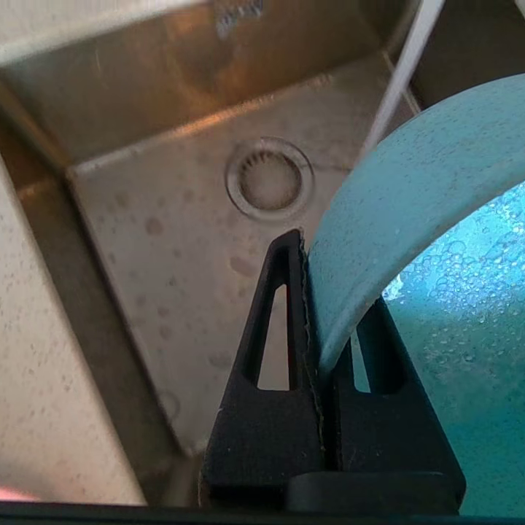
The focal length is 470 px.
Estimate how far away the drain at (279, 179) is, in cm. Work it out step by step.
Physical size ≈ 11.4 cm
Edges: (225, 179), (312, 179)
Apparent size = 312 - 225 = 87 px
Distance from the camera = focal length * physical size / apparent size = 470 * 11.4 / 87 = 61.6 cm
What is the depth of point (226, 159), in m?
0.616
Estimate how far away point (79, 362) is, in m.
0.339
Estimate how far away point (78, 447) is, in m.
0.325
